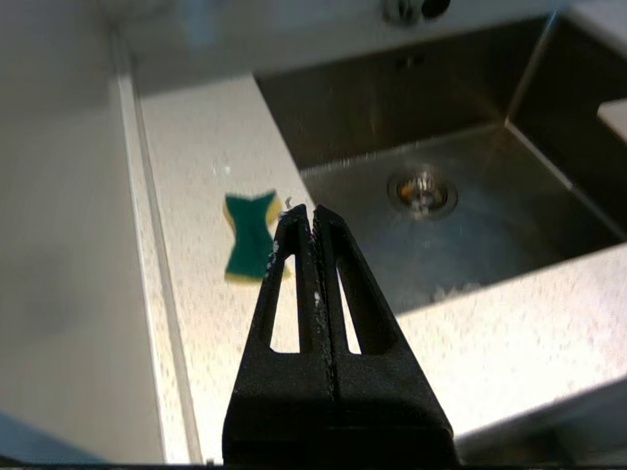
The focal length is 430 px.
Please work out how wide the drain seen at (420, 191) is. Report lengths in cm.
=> about 10.8 cm
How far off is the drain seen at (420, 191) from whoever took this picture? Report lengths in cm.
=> about 71.1 cm
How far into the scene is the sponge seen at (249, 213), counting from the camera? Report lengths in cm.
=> about 39.1 cm
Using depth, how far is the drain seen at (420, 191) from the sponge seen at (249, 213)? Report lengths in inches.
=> about 16.5 in
